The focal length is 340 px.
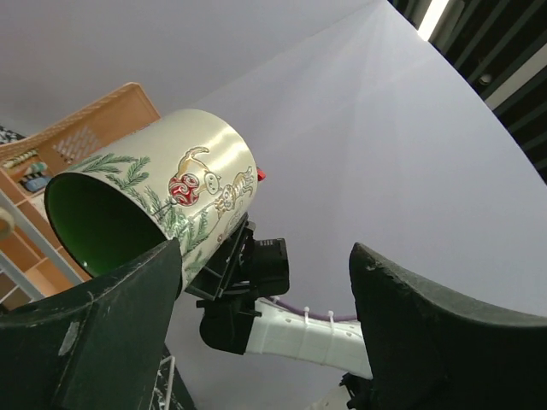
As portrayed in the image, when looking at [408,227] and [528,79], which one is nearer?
[408,227]

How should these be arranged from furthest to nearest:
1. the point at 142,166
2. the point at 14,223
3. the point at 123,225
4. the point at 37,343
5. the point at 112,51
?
the point at 112,51 > the point at 14,223 > the point at 123,225 > the point at 142,166 > the point at 37,343

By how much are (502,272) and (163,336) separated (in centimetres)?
84.5

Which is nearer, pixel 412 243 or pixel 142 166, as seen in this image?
pixel 142 166

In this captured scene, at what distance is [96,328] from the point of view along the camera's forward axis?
0.078 metres

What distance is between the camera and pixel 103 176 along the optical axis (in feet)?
0.580

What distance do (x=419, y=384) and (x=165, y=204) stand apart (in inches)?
5.73

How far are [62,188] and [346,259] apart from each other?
69.0 cm

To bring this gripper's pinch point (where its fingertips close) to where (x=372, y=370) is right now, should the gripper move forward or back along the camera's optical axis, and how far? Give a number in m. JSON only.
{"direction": "back", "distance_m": 0.033}

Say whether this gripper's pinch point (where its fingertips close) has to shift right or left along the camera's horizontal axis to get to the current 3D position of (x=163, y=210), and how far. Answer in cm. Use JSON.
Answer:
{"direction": "left", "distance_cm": 5.4}

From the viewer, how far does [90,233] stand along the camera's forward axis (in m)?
0.231

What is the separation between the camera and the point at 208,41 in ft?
2.641

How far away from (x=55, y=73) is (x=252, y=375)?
779 millimetres

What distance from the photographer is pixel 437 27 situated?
2.710 metres

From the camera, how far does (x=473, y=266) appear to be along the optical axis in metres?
0.754

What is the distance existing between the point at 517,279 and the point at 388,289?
32.91 inches

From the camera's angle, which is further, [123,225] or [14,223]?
[14,223]

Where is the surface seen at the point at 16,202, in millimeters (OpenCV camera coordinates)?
(-349, -6, 461)

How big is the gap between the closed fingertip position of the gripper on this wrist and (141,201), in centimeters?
7.2

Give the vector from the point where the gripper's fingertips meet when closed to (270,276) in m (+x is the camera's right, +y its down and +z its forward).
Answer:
(0.006, 0.066, 0.261)

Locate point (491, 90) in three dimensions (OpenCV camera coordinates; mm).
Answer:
(1704, -882, 2508)

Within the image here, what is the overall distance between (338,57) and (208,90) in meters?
0.373

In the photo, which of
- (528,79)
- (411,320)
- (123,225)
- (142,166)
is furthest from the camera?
(528,79)

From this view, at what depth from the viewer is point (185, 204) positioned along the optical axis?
0.632 ft

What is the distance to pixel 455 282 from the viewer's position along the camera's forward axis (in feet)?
2.473

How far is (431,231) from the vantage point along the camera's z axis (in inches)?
30.72

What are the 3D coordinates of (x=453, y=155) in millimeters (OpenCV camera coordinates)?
(453, -125, 807)
